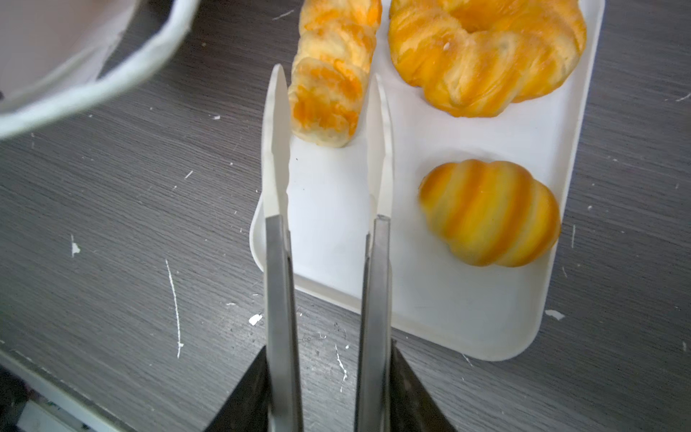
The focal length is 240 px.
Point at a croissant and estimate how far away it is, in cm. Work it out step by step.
Location: (333, 74)
Edges: (293, 62), (369, 76)
Size in pixels = √((369 - 293)² + (76 - 62)²) = 77 px
Real size ≈ 5.7 cm
Depth = focal length × real size / size in pixels = 240 × 5.7 / 77 = 17.8 cm
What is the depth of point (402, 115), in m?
0.209
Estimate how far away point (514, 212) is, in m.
0.141
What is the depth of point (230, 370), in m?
0.199
